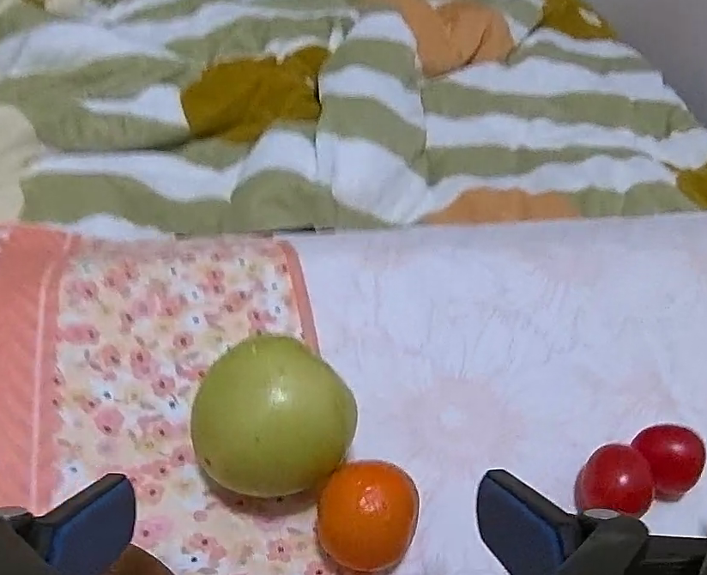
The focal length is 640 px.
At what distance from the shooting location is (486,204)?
60.5 cm

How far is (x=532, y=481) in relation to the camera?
0.785 feet

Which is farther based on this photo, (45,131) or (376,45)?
(376,45)

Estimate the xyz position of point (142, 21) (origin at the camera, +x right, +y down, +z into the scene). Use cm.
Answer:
(-27.6, -36.4, 77.9)

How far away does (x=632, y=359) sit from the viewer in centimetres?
29.2

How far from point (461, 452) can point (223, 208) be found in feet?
1.195

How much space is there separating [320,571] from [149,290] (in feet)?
0.451

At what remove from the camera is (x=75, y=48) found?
67.3cm

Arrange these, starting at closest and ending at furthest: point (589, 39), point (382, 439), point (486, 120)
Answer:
point (382, 439), point (486, 120), point (589, 39)

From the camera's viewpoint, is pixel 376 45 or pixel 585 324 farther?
pixel 376 45

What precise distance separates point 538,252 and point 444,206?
0.292m

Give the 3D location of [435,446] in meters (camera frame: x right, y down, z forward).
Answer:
(0.032, 0.061, 0.243)

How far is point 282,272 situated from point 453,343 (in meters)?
0.082

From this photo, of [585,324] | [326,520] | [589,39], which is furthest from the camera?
[589,39]

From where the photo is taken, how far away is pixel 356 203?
1.851 ft

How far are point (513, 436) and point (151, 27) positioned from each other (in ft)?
2.385

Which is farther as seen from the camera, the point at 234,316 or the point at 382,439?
the point at 234,316

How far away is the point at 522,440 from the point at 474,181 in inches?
17.41

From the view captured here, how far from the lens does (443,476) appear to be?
0.234 metres

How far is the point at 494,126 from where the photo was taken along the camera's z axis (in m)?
0.764

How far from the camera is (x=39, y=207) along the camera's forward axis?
0.529m

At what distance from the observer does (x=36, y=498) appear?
0.196 meters

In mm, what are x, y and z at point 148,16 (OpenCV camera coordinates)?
(-273, -375, 790)
